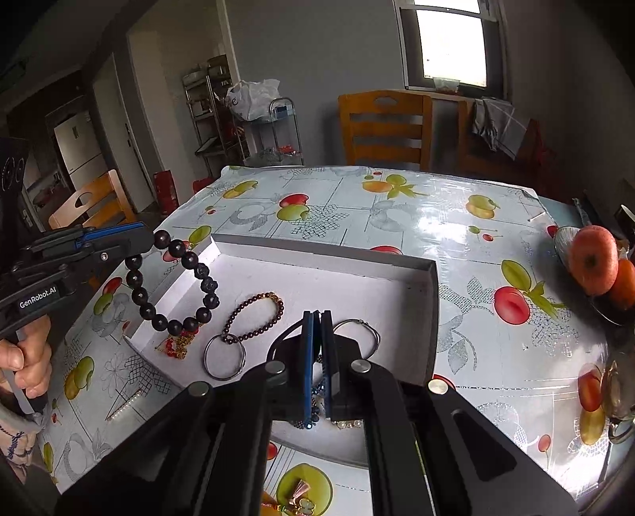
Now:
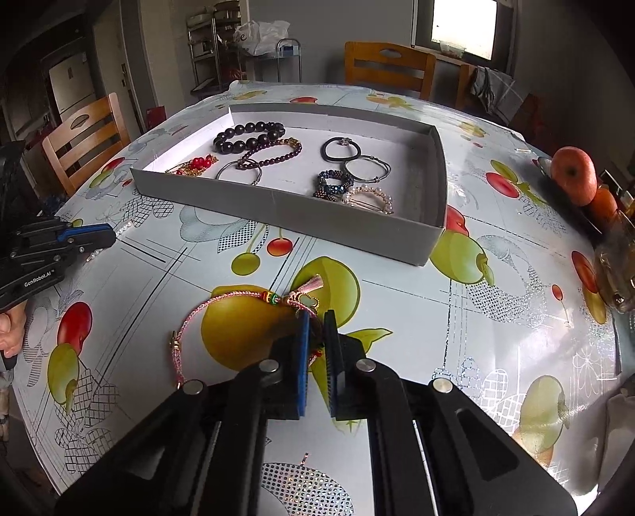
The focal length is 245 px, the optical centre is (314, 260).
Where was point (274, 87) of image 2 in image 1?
[265, 173]
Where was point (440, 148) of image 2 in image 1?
[436, 315]
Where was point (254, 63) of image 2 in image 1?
[250, 125]
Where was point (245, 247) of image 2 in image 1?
hidden
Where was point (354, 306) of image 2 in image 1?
[327, 504]
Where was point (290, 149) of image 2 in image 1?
[273, 307]
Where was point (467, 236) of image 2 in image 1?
hidden
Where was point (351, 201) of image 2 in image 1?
hidden
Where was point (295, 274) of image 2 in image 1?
[281, 477]
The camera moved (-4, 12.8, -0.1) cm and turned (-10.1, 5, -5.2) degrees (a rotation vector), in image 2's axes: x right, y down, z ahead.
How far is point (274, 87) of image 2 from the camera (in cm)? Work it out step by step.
In image 1: (265, 173)
Lens distortion: too large to triangulate
Estimated depth ≈ 51.3 cm
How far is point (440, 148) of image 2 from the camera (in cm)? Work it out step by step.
In image 1: (436, 315)
Lens distortion: too large to triangulate
Estimated depth ≈ 19.4 cm
